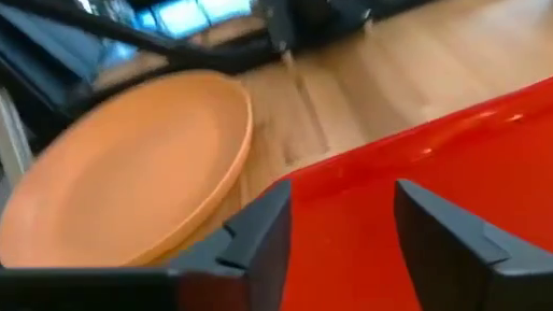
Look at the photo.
<question>What's the forward offset of the tray seen at column 536, row 158 from the fingertips along the tool axis?</question>
<answer>about 13.4 centimetres</answer>
<question>How far apart sideways are the gripper tips and the tray seen at column 536, row 158, and in what direction?</question>
<answer>right 15.2 centimetres</answer>
